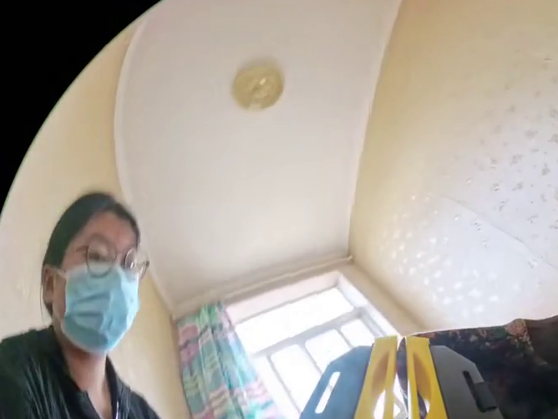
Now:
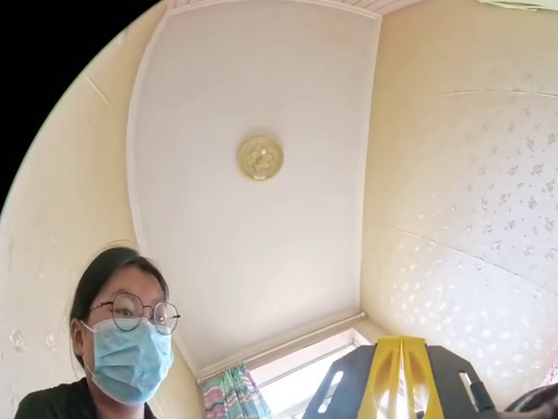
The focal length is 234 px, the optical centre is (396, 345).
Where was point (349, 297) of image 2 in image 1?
[337, 239]
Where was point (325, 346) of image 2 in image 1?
[307, 286]
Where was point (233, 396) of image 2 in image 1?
[208, 333]
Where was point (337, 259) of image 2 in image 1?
[329, 198]
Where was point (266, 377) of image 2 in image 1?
[243, 315]
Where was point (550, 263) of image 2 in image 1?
[552, 234]
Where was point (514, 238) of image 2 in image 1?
[519, 202]
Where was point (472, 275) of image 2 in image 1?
[469, 232]
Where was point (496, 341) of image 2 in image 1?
[483, 303]
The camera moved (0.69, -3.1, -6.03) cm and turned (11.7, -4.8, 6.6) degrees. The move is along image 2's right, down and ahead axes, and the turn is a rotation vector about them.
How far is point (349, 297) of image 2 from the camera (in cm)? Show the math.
In image 1: (337, 239)
Lens distortion: too large to triangulate
Depth by eye: about 326.2 cm
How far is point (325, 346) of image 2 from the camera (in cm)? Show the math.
In image 1: (307, 286)
Lens distortion: small
With the camera's turn undone = (307, 286) rotated by (-11.7, 4.8, -6.6) degrees = (328, 345)
Disparity in x = 328 - 325 = 3 px, too small to triangulate
Depth by eye: about 310.6 cm
